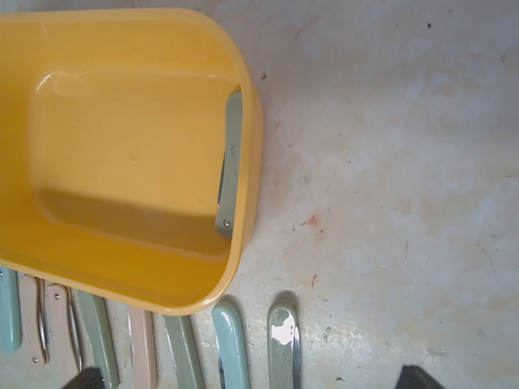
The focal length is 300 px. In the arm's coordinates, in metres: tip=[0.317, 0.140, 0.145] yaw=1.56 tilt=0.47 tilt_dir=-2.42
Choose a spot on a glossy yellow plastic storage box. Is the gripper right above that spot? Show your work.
Glossy yellow plastic storage box: at (84, 99)
Spot straight below the gripper: (314, 249)
Gap right in the image: about -0.196 m
Gap up in the image: about 0.107 m
Image right, in the arm's axes = (cos(yaw), sin(yaw)) = (cos(1.56), sin(1.56)) = (0.011, 1.000)
Image up, in the arm's axes = (-sin(yaw), cos(yaw)) = (-1.000, 0.011)
Move = gap right * image right + gap up * image up = -0.196 * (0.011, 1.000) + 0.107 * (-1.000, 0.011) = (-0.109, -0.195) m
New position = tip + move = (0.317, 0.140) + (-0.109, -0.195) = (0.208, -0.055) m
Length of the move = sqrt((-0.109)^2 + (-0.195)^2) = 0.223 m
Lined up (within 0.02 m)? 0.223 >= 0.02, so no
